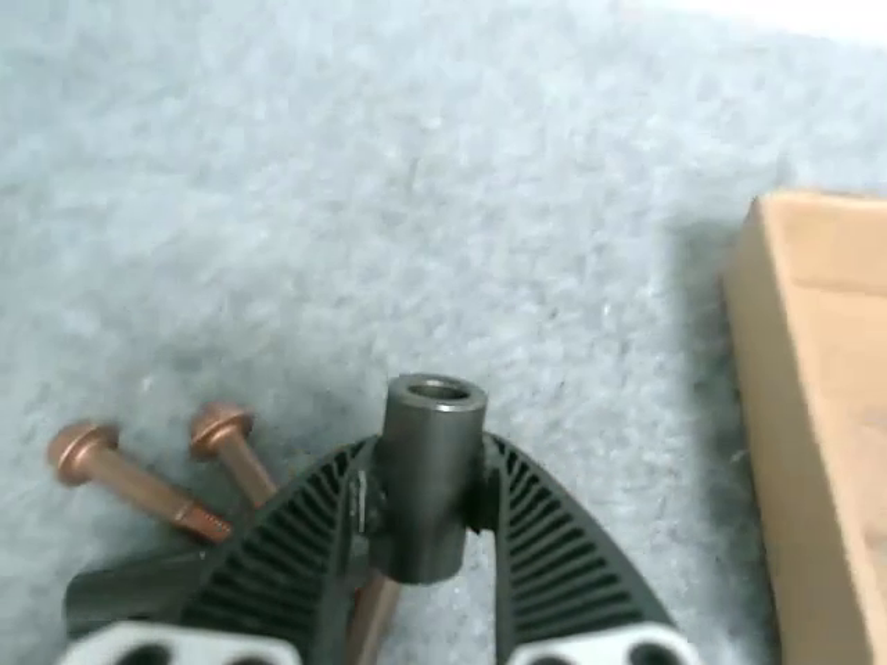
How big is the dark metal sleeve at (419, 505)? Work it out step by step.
True span ≈ 4.0 cm
Endpoints: (407, 582), (441, 377)
Span in pixels = sqrt((441 - 407)^2 + (582 - 377)^2) = 208 px
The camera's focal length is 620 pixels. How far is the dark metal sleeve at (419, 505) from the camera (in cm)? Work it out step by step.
Distance from the camera = focal length * true span / span in pixels = 620 * 4.0 / 208 = 11.9 cm
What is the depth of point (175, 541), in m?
0.18
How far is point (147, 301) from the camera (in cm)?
22.3
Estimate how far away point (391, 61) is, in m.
0.32
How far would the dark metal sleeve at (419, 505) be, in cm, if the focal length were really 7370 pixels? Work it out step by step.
Distance from the camera = focal length * true span / span in pixels = 7370 * 4.0 / 208 = 141.7 cm
